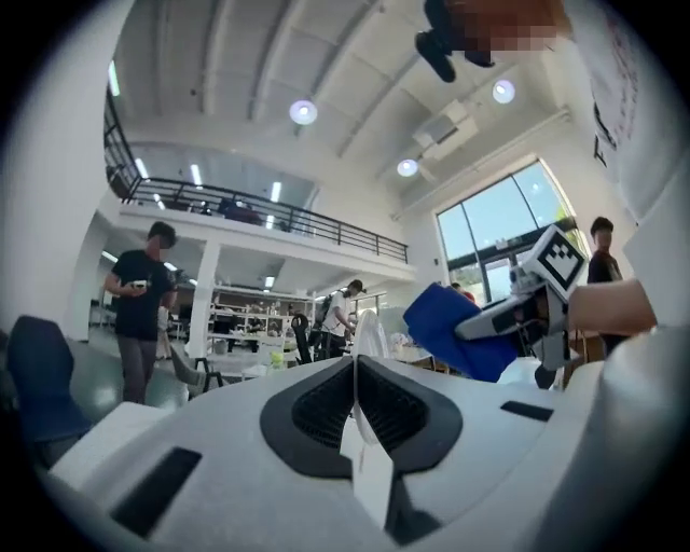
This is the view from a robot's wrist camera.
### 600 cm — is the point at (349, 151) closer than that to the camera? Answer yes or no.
Yes

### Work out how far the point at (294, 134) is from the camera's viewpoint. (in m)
3.847

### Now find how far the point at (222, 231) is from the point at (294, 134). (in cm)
373.7

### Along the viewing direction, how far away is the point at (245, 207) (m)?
3.248

